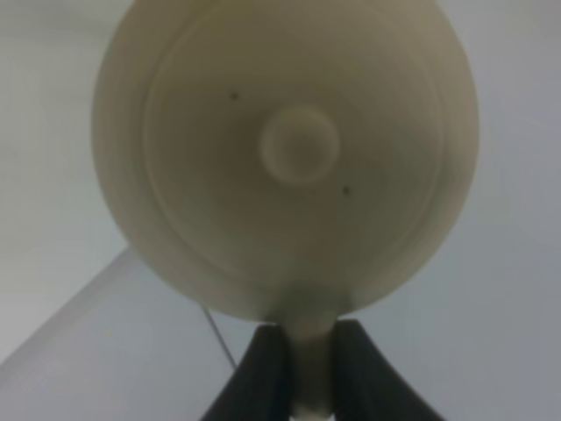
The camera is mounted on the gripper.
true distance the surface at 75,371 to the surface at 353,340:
13.5 inches
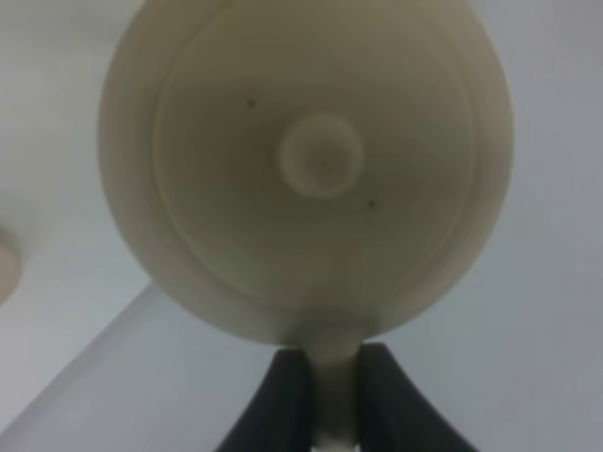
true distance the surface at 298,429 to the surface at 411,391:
0.8 inches
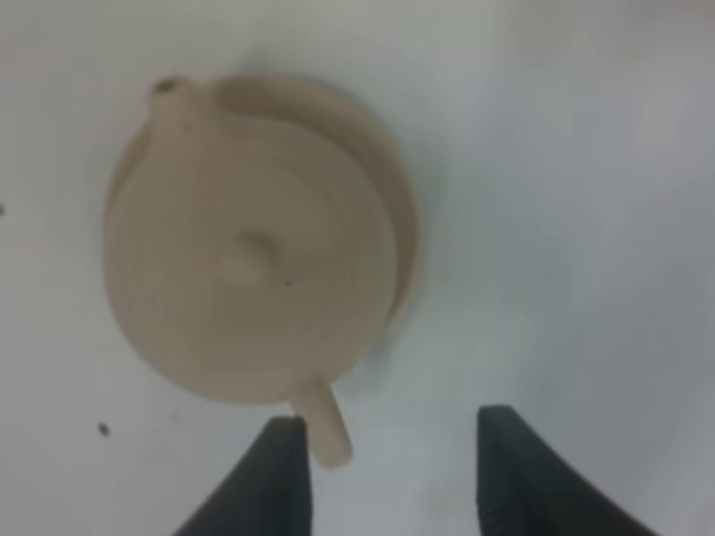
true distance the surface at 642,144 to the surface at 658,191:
0.8 inches
